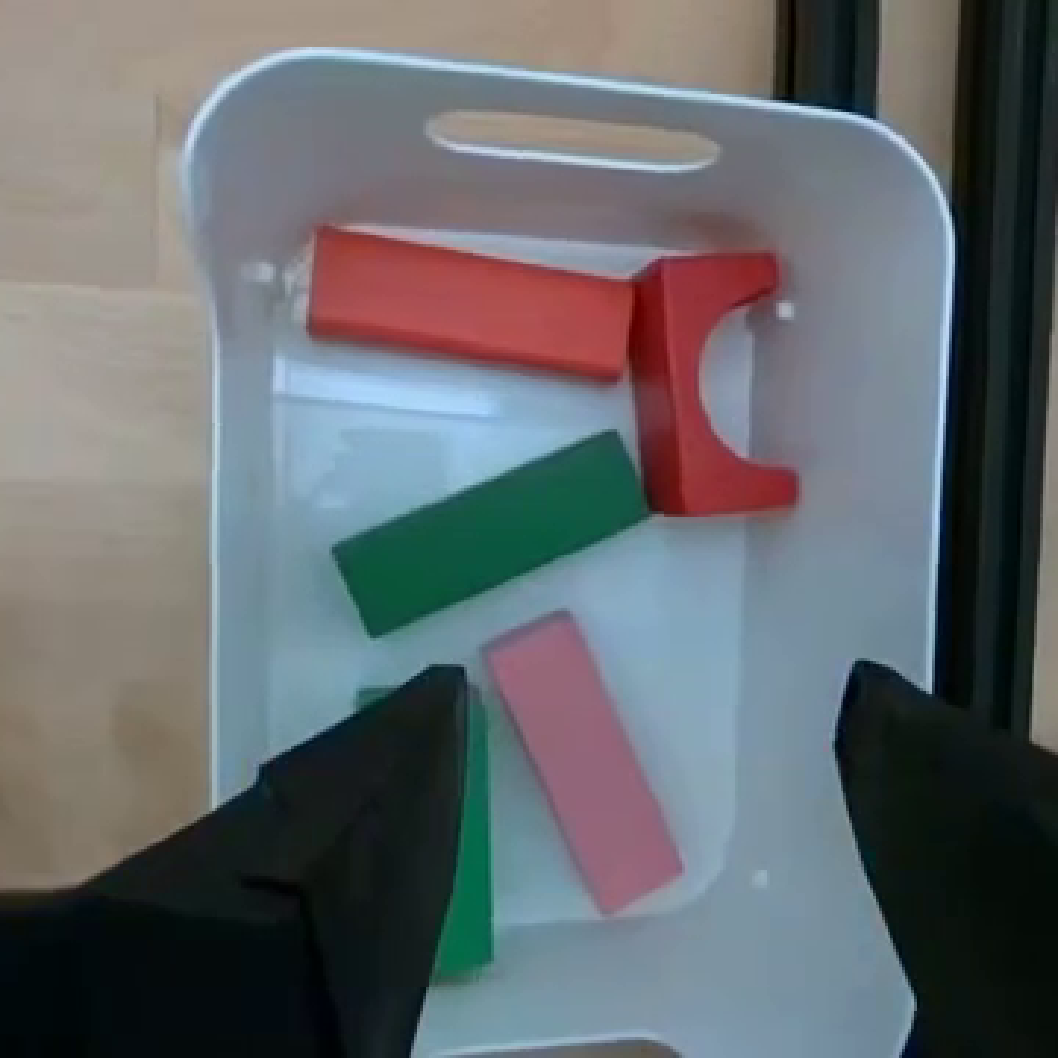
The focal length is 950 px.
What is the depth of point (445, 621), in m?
0.24
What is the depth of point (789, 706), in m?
0.24
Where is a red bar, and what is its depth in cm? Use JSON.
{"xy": [468, 304], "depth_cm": 22.6}
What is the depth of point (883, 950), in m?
0.21
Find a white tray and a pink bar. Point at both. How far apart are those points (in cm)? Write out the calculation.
White tray: at (221, 442), depth ~ 18.0 cm
Pink bar: at (577, 762), depth ~ 23.7 cm
Difference in the image plane ~ 10.1 cm
Depth difference = 23.7 - 18.0 = 5.7 cm
Distance = sqrt(difference in the image plane**2 + depth difference**2) = sqrt(10.1**2 + 5.7**2) = 11.6 cm
